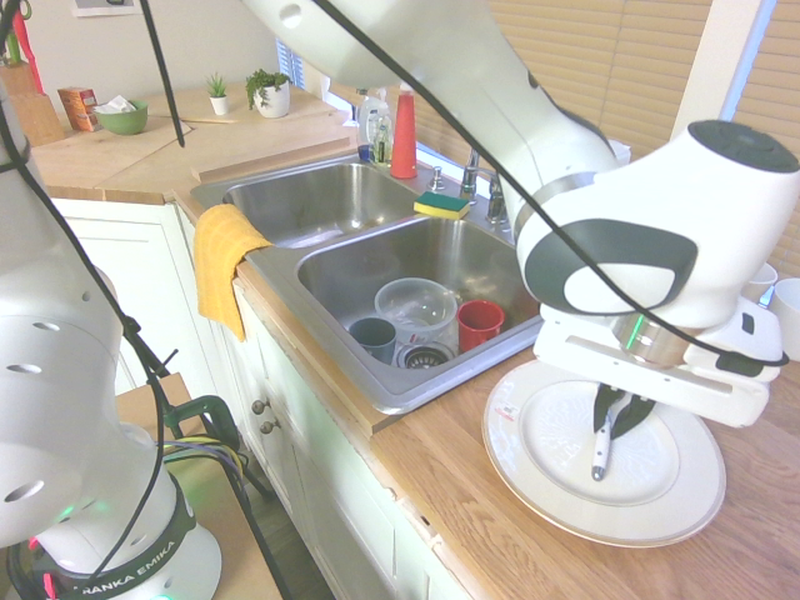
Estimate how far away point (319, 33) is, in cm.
22.7
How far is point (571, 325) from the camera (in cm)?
45.1
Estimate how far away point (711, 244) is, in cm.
31.6
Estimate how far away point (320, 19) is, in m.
0.22
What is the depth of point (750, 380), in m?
0.39
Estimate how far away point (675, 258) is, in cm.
30.8
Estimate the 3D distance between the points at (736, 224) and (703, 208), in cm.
2.4
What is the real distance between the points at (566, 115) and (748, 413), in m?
0.29
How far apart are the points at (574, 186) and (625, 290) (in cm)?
7.7
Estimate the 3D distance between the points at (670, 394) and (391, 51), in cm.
38.7
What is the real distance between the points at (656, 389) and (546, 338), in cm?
10.7
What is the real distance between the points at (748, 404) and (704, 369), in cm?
5.6
